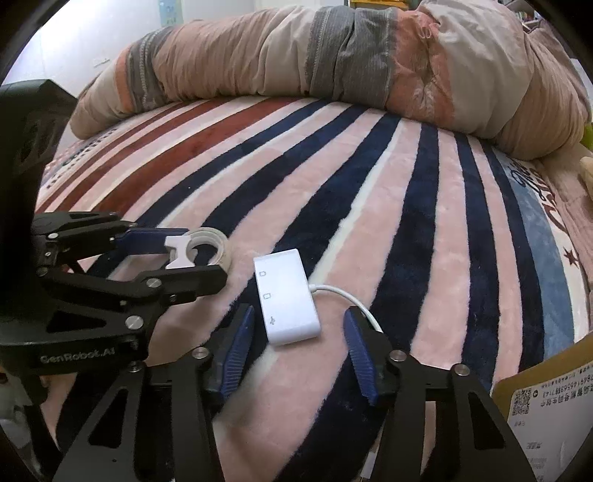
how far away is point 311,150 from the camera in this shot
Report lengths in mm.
~239 millimetres.
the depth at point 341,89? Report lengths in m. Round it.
~0.34 metres.
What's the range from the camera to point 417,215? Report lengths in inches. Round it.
~7 inches.
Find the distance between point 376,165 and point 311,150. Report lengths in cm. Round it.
~8 centimetres.
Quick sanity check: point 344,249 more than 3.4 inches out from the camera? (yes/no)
Yes.
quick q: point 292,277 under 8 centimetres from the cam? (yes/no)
No.
